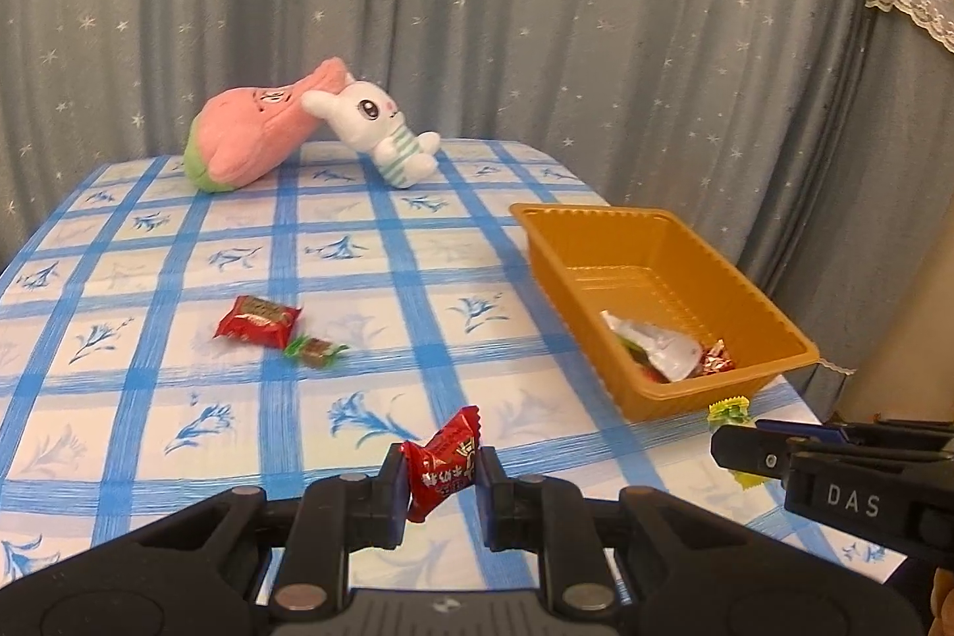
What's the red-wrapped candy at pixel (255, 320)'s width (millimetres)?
36
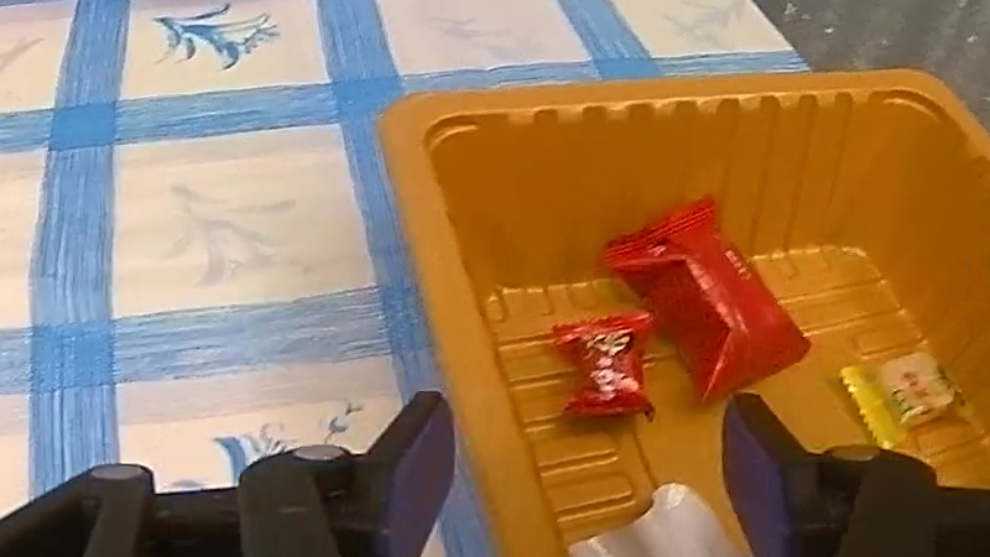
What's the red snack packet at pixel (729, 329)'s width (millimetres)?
34
